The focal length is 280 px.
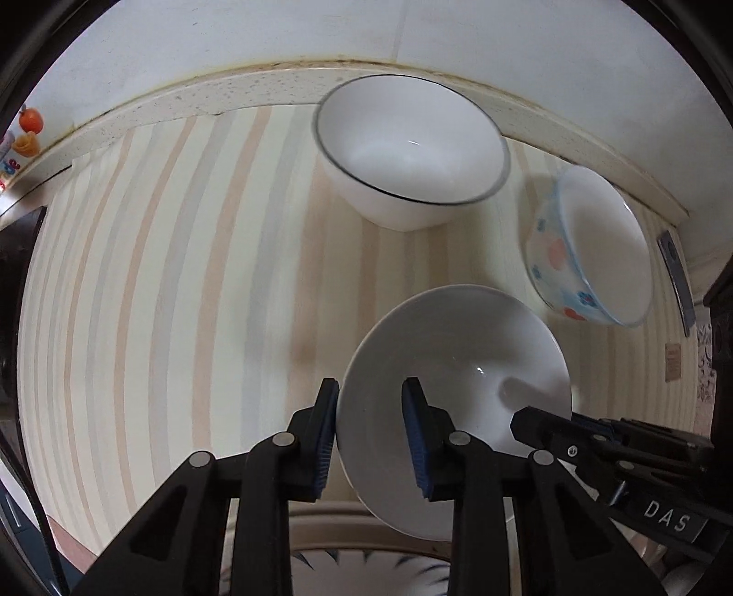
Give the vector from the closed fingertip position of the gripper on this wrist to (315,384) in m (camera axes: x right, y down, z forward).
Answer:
(-0.029, 0.007, 0.023)

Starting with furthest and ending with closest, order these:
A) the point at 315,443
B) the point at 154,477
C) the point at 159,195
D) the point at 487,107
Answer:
the point at 487,107 → the point at 159,195 → the point at 154,477 → the point at 315,443

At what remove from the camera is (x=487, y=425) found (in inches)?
5.33

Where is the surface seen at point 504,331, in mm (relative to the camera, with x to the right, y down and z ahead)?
(72, 11, 133)

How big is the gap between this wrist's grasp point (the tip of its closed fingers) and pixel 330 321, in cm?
4.7

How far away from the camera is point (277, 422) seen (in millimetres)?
147

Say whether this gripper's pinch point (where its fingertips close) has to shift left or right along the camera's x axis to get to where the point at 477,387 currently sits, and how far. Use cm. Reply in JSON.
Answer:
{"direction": "right", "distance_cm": 6.2}

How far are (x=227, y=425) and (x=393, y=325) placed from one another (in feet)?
0.38

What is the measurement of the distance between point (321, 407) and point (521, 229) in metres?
0.19

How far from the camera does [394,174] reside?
7.23 inches

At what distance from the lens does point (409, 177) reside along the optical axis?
18.4cm

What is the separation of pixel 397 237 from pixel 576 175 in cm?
14.8

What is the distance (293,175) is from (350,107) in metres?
0.06

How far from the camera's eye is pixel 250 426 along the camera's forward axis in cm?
14.4

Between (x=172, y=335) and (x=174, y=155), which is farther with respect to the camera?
(x=174, y=155)

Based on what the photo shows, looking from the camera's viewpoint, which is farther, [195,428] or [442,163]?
[442,163]

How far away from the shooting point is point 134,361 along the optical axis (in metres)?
0.14

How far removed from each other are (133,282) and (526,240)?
11.75 inches

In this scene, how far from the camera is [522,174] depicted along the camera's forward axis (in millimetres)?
200

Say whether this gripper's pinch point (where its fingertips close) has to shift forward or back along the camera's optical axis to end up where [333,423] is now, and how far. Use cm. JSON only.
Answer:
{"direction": "back", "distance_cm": 3.5}

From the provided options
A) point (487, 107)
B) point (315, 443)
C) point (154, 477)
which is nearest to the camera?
point (315, 443)

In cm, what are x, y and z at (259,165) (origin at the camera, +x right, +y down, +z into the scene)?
(-7.9, -10.7, 17.5)

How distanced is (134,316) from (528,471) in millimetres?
230

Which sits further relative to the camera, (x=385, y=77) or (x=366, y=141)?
(x=366, y=141)

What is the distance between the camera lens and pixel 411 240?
17.6cm

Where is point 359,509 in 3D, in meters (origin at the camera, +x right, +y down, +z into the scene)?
(-0.004, 0.121, 0.138)

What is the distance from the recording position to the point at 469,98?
7.07 inches
